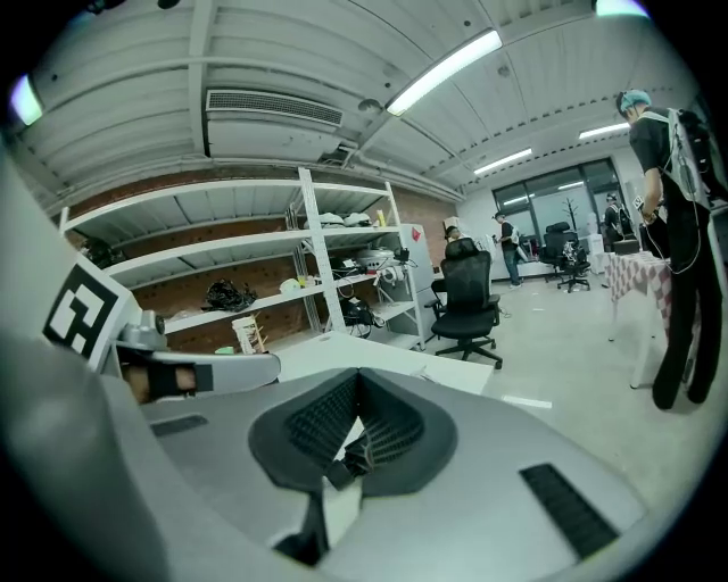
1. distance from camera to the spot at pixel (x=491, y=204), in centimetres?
382.5 cm.
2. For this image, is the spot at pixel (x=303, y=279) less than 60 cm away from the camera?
No.
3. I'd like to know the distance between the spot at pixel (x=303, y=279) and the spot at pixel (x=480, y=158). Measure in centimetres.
402.6 cm.
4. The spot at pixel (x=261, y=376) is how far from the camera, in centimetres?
11.8 cm.
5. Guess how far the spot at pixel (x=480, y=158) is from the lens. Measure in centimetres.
259.8 cm.
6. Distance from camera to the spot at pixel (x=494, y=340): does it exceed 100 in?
No.
